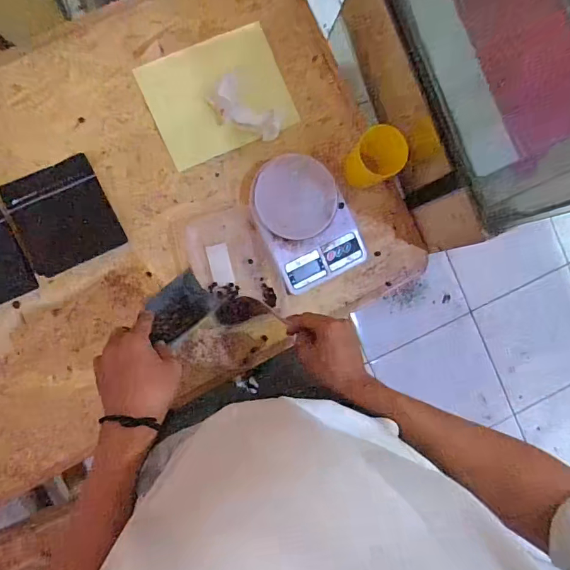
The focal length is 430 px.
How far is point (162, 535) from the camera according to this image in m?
0.284

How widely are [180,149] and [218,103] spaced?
0.088 m

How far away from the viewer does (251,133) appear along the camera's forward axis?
674 millimetres

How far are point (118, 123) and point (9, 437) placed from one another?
0.501 meters

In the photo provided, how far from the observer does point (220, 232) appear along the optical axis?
0.667 meters

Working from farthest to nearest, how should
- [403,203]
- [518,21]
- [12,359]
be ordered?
[403,203], [12,359], [518,21]

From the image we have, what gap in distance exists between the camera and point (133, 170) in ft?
2.131

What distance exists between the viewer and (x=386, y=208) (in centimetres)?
69.6

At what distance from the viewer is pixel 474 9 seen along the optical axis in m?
0.568

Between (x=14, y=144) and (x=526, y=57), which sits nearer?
(x=526, y=57)

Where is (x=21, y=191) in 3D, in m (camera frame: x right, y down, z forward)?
(-0.384, -0.134, 0.610)

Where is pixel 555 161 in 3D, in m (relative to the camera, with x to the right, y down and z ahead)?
(0.337, -0.153, 0.568)

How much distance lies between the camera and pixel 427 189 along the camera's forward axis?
676 mm

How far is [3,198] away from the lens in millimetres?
606

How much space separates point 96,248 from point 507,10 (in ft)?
2.043

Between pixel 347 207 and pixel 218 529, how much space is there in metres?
0.521

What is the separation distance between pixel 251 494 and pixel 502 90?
578 millimetres

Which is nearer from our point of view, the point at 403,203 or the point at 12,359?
the point at 12,359

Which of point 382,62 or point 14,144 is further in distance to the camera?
point 382,62

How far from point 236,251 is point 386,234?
0.244m

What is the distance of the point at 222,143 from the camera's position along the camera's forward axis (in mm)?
669

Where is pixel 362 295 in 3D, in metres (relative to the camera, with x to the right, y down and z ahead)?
(0.125, 0.018, 0.707)

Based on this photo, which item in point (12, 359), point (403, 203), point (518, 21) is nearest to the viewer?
point (518, 21)
